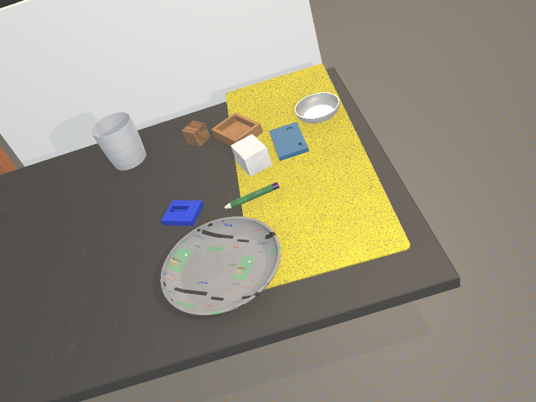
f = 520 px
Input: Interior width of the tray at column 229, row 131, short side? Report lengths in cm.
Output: 5.9
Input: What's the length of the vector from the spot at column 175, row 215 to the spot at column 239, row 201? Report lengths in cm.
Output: 13.4
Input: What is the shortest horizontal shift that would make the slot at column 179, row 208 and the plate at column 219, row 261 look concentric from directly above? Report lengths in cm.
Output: 20.0
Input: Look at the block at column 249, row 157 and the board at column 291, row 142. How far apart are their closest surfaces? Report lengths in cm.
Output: 1.8
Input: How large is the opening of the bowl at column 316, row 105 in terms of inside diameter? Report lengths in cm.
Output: 9.7
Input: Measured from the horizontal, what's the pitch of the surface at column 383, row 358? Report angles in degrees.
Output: 0
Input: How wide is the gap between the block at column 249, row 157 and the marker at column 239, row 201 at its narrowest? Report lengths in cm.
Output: 6.1
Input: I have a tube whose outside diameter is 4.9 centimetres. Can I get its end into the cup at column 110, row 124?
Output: Yes
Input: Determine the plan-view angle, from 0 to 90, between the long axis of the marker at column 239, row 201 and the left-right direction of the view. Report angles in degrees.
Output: 19
